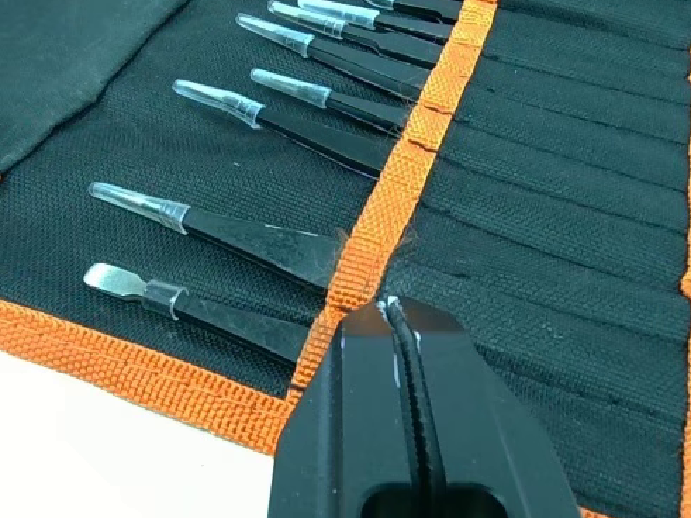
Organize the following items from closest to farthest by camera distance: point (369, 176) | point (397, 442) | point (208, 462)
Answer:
point (397, 442), point (208, 462), point (369, 176)

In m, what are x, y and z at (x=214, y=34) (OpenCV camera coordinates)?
(-0.037, -0.064, 0.157)

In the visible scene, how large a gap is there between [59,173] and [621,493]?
131 mm

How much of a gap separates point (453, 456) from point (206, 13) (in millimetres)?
149

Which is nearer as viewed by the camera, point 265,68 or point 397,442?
point 397,442

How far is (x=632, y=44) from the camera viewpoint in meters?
0.164

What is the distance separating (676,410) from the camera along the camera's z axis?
0.321ft

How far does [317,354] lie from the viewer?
100 millimetres

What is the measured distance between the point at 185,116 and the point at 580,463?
11.6cm

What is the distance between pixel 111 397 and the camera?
0.329 ft

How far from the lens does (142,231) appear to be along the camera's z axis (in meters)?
0.117

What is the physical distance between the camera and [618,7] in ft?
0.548

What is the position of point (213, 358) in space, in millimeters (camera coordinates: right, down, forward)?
(-25, 19, 102)

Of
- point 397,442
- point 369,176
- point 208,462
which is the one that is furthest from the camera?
point 369,176

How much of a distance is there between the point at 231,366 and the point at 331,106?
72mm

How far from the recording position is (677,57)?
6.34 inches

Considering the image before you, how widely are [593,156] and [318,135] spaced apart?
67mm

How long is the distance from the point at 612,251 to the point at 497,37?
7.9 centimetres

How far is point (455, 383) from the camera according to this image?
0.069m

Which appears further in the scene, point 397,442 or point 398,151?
point 398,151

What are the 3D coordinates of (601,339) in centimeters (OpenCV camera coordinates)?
(4.9, 1.6, 10.5)

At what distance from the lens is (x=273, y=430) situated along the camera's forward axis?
90mm

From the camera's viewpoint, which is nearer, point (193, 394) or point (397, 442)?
point (397, 442)
